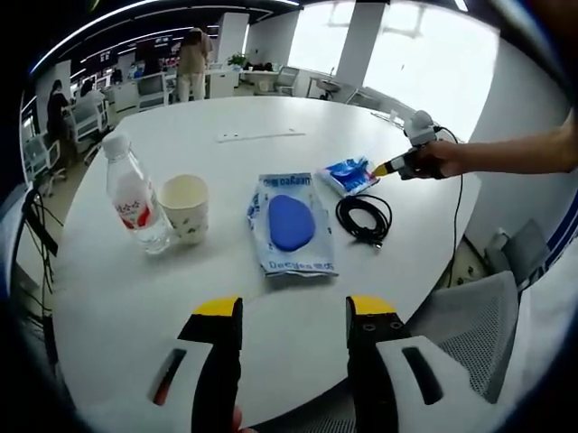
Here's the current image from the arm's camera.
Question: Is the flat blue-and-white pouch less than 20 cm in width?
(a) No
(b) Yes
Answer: b

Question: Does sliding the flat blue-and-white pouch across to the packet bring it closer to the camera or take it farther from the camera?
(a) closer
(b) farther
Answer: b

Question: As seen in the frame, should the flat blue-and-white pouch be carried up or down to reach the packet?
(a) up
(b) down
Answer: a

